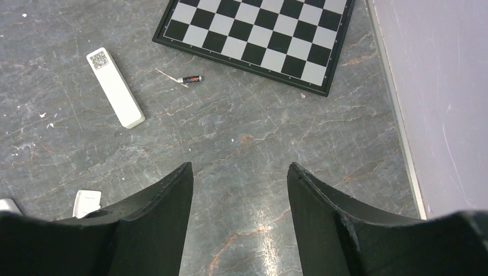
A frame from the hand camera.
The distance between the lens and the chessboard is 430mm.
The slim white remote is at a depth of 412mm.
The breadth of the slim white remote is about 40mm.
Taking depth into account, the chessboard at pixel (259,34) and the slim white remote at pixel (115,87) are 260mm apart.
